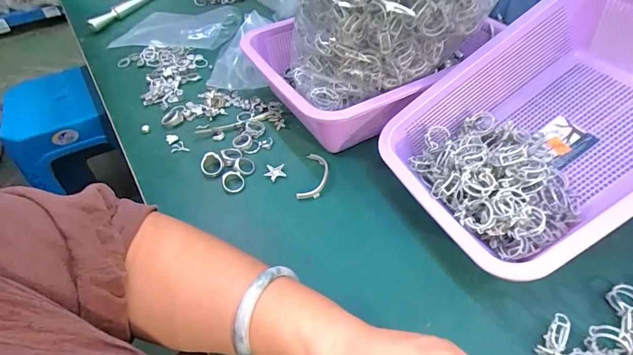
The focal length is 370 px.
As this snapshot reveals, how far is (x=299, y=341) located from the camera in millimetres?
217

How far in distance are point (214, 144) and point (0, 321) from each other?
30.5 cm

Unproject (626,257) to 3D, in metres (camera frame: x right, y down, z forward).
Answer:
(0.274, 0.071, 0.325)

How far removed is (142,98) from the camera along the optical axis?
51.0 centimetres

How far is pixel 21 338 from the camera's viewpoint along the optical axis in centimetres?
16.7

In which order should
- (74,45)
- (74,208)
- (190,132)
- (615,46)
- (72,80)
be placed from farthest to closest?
(74,45) → (72,80) → (190,132) → (615,46) → (74,208)

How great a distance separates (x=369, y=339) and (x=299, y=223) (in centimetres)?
17.7

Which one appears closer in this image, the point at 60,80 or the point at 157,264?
the point at 157,264

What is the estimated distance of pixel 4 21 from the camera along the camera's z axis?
198.0 centimetres

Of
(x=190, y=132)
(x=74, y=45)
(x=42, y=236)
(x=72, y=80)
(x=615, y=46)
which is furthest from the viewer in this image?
(x=74, y=45)

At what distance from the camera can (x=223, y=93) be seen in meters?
0.510

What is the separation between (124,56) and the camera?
60.4cm

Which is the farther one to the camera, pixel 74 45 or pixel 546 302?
pixel 74 45

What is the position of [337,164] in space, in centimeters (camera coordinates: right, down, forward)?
(2.3, -1.5, 42.0)

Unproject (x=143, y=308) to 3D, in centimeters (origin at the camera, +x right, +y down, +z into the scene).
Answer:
(-11.9, 9.0, 25.3)

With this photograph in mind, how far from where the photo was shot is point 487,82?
1.244 ft

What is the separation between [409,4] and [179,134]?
305 millimetres

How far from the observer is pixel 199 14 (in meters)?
0.666

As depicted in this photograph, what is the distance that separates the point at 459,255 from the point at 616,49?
0.844 ft

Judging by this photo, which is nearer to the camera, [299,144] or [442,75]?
[442,75]

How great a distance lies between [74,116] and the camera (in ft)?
2.990

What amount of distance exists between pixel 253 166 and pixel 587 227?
1.018 ft

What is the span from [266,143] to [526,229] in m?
0.286
